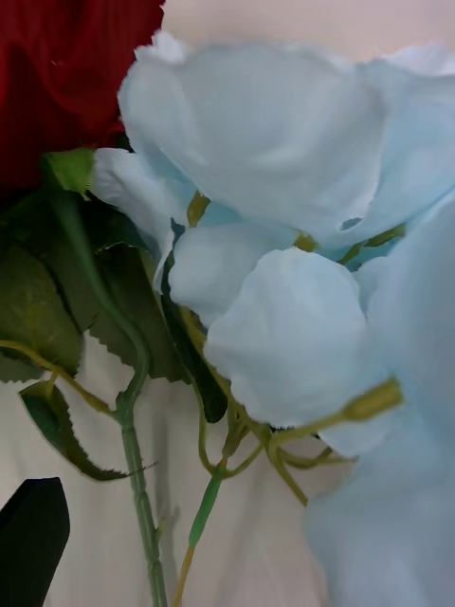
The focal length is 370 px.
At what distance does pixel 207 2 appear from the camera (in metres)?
0.135

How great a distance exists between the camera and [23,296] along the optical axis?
150 mm

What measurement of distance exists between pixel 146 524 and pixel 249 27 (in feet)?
0.660

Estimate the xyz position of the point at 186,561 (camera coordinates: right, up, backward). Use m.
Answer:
(-0.016, -0.110, -0.158)

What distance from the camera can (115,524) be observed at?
165 mm

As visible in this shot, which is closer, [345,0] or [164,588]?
[345,0]

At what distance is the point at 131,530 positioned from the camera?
0.164m

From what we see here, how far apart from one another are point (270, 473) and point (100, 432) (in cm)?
7.5

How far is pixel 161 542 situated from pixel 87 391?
0.243 ft

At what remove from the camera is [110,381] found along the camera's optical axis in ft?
0.517

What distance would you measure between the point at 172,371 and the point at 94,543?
3.60 inches

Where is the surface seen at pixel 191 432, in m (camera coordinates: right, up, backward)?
(-0.013, -0.053, -0.154)

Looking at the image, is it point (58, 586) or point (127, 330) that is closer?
point (127, 330)

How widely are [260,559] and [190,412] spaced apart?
6.9 centimetres

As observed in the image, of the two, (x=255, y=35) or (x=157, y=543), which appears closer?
(x=255, y=35)

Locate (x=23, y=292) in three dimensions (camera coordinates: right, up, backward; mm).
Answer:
(-81, 5, -150)

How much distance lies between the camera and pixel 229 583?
0.158 m

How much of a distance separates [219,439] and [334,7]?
16.6 centimetres

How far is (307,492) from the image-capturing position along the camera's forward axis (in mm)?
148

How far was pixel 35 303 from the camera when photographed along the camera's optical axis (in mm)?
151

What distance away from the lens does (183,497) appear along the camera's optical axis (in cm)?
15.8
